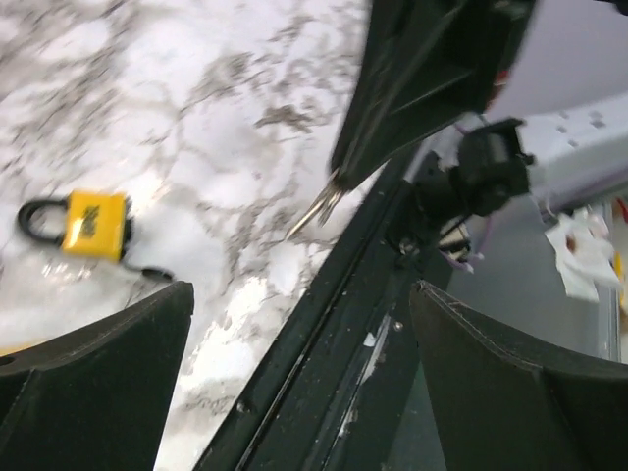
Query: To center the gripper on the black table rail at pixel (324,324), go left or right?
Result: right
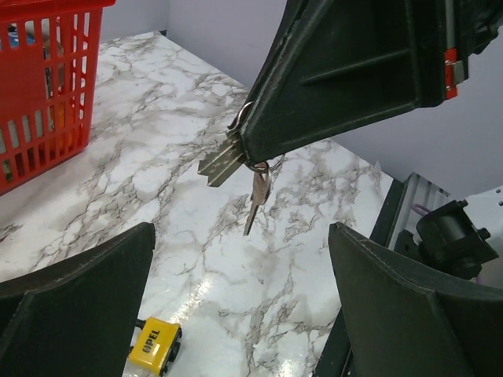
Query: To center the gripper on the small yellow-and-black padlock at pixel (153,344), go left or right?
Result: left
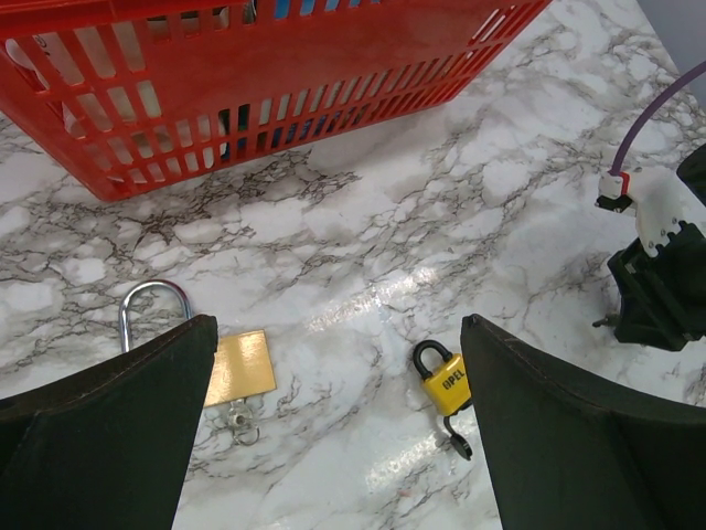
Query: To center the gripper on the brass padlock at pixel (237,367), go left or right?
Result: left
